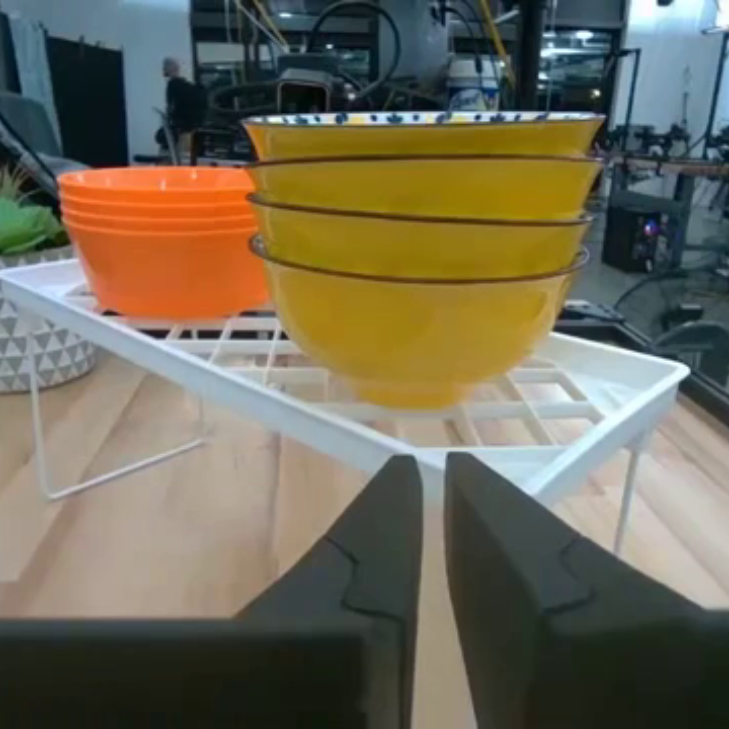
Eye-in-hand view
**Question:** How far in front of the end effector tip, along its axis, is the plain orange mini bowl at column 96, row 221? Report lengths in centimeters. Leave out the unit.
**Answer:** 20.6

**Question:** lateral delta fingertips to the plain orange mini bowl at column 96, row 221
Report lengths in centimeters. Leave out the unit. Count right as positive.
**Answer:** -13.5

